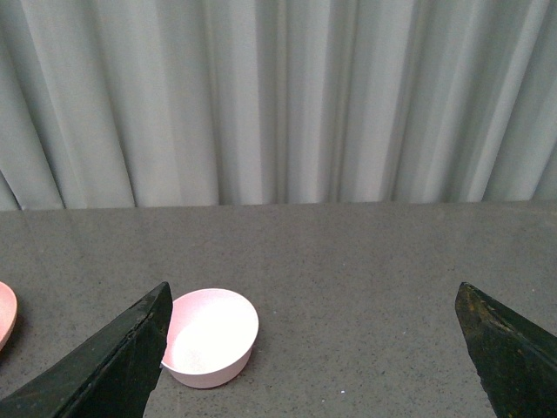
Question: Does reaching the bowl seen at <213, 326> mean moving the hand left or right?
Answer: left

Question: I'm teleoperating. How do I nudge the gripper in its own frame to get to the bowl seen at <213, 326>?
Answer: left 3.7 inches; down 11.2 inches; forward 9.4 inches

